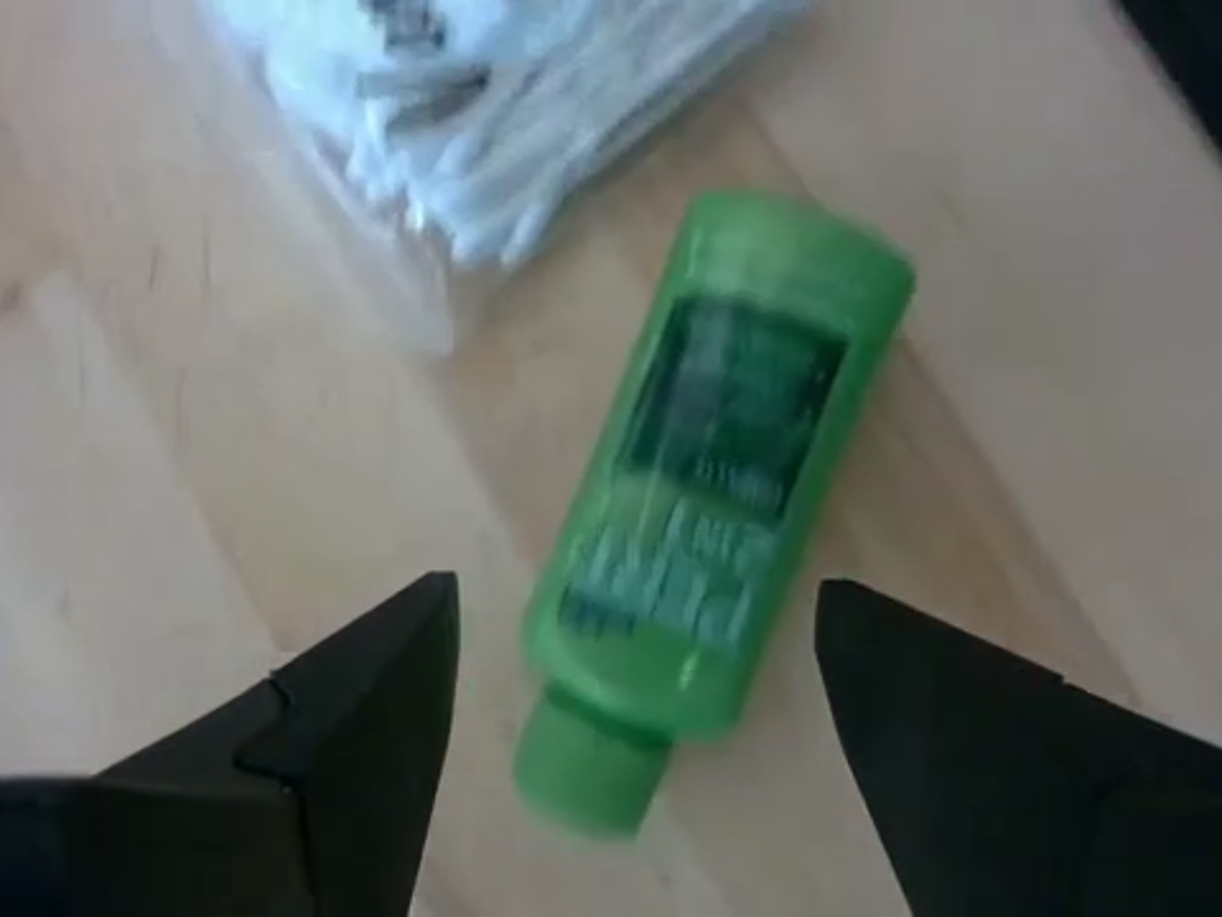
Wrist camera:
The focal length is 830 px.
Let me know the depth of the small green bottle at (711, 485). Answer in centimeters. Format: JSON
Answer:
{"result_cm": 12.0}
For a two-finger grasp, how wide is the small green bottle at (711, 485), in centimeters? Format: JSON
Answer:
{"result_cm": 3.5}
